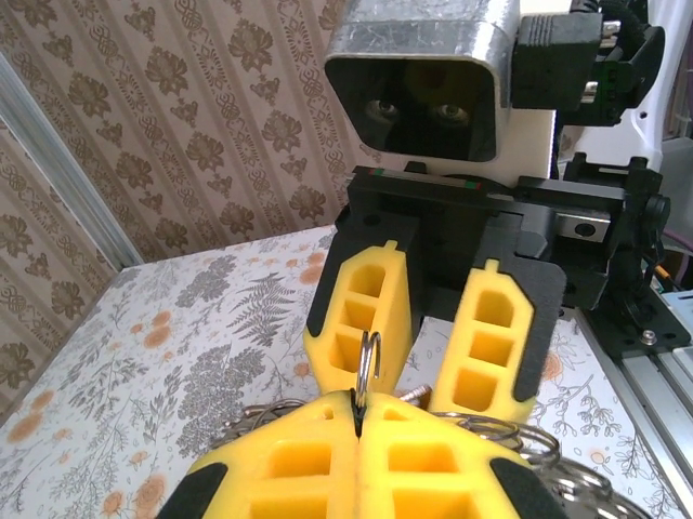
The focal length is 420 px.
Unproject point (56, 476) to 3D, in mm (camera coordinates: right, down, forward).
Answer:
(-315, 232, 448)

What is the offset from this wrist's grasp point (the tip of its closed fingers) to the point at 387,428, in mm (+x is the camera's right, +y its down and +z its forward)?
(5, -5, -20)

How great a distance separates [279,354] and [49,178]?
55.0cm

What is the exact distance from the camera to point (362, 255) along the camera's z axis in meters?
0.138

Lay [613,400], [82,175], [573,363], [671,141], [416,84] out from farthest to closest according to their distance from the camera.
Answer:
[82,175], [671,141], [573,363], [613,400], [416,84]

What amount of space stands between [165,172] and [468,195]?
0.721m

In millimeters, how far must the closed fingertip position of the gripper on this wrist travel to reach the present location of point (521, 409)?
45

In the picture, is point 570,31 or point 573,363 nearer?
point 570,31

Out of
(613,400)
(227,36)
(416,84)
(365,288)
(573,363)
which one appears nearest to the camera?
(416,84)

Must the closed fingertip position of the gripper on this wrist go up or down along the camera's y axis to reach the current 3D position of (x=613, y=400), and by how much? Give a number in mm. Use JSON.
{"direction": "down", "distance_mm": 86}

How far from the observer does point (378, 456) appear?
0.066 meters

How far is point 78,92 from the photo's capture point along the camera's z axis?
668 millimetres

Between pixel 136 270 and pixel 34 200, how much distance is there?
0.195 m

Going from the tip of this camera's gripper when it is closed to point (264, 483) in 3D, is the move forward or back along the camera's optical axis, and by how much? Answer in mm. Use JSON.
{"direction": "back", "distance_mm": 34}

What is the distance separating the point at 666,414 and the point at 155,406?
513 millimetres

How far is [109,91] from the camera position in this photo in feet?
2.181

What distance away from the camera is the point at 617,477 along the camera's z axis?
311 millimetres

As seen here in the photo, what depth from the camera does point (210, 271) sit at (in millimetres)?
706

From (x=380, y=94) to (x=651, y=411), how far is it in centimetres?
37.8

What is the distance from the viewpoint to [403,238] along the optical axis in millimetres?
140

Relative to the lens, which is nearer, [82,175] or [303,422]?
[303,422]

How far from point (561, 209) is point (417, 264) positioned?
0.051m

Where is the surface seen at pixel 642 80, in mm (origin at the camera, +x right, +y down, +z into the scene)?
(151, -93, 216)

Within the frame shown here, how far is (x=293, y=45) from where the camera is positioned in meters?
0.617

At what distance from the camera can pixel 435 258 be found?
0.159 metres

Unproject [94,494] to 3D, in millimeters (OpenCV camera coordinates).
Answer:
(-256, 235, 418)
